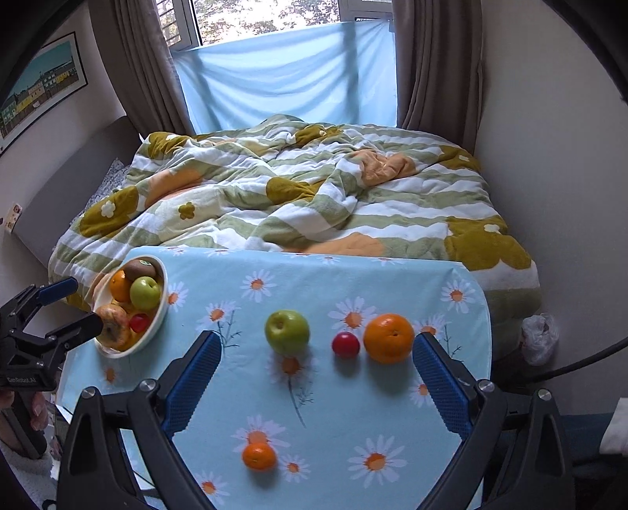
how much further is the surface at (276,168) than the surface at (460,275) from the cam
Answer in a sentence. Answer: The additional distance from the camera to the surface at (276,168), beyond the surface at (460,275), is 22.7 inches.
how much further is the surface at (291,164) than the surface at (184,214) from the cam
Answer in a sentence. Answer: The additional distance from the camera to the surface at (291,164), beyond the surface at (184,214), is 6.4 inches.
how much further is the surface at (349,114) than the surface at (241,196) from the cam
Answer in a sentence. Answer: The additional distance from the camera to the surface at (349,114), beyond the surface at (241,196), is 18.7 inches.
What depth does the camera see the surface at (264,172) at? Answer in a sentence. Answer: The z-distance from the camera to the surface at (264,172) is 30.0 inches.
